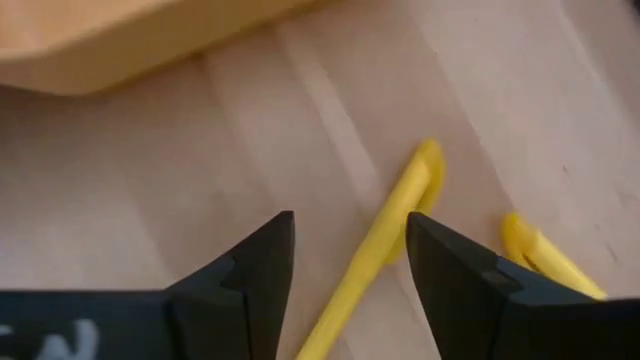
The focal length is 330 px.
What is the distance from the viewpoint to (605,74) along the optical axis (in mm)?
175

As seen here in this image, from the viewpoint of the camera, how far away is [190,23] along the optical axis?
11.2cm

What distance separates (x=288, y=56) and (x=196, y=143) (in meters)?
0.060

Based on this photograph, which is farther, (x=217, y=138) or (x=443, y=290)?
(x=217, y=138)

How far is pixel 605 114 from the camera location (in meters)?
0.174

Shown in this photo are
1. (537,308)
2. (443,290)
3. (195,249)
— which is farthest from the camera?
(195,249)

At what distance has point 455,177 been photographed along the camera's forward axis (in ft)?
0.529

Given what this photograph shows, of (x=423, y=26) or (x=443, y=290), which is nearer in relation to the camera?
(x=443, y=290)

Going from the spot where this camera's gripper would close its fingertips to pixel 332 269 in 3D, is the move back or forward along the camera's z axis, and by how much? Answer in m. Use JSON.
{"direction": "forward", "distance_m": 0.042}

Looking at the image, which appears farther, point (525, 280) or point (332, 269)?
point (332, 269)

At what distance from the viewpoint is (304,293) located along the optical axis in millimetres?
149

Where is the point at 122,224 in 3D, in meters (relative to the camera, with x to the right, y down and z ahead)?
(-0.087, 0.019, 0.141)

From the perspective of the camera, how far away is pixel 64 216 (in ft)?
0.454

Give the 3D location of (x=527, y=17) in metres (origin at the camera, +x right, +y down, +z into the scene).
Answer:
(0.111, -0.088, 0.173)

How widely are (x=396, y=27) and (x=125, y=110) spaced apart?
0.444 feet

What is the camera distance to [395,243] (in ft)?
0.469

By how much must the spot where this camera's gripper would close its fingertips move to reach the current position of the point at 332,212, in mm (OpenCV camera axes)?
(-5, -4, 44)

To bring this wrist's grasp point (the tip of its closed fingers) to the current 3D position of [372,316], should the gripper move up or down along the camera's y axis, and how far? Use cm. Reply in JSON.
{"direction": "down", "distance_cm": 4.5}

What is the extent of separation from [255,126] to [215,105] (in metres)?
0.021

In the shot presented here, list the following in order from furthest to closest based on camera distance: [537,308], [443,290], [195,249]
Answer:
[195,249], [443,290], [537,308]

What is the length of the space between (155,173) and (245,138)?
0.043 meters

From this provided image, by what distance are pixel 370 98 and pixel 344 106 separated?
1.4 centimetres

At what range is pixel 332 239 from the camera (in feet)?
0.499

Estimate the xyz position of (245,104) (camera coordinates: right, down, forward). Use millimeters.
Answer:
(-35, -36, 152)

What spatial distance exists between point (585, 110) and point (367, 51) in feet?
0.401

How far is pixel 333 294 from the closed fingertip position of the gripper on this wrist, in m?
0.053

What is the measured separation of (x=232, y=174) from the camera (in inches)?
5.87
